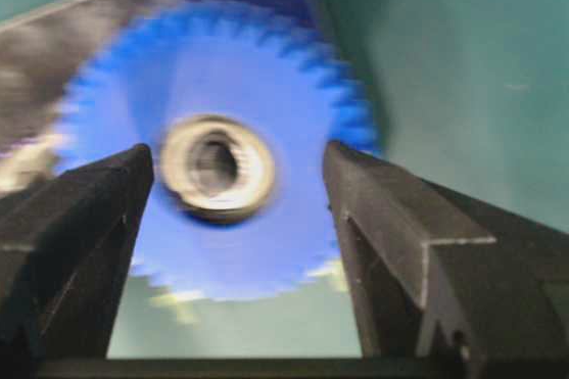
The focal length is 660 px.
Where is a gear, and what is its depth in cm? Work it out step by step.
Location: (234, 66)
Endpoints: (131, 25), (315, 268)
Span in the image = √((315 − 131)² + (268 − 25)²) = 305 px
Real span ≈ 8.3 cm
Distance = focal length × real span ÷ span in the image = 660 × 8.3 ÷ 305 = 18.0 cm
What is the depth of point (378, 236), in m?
0.117
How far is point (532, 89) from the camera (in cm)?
22.9
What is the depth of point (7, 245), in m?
0.091
